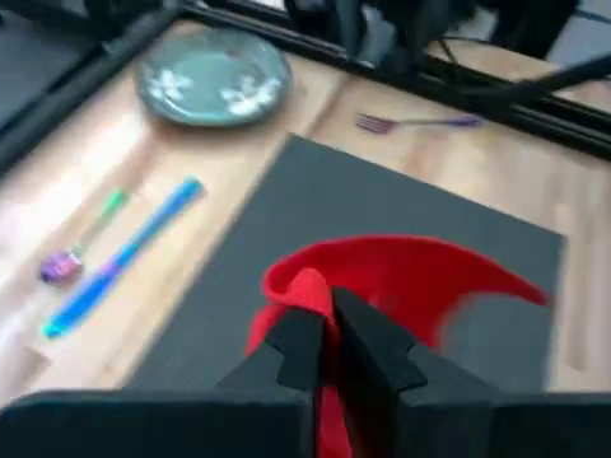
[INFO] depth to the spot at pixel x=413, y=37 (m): 0.560
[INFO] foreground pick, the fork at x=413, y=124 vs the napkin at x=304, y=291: napkin
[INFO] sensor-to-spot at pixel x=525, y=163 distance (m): 0.558
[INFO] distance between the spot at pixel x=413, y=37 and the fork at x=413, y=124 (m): 0.114
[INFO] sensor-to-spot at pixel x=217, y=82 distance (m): 0.589
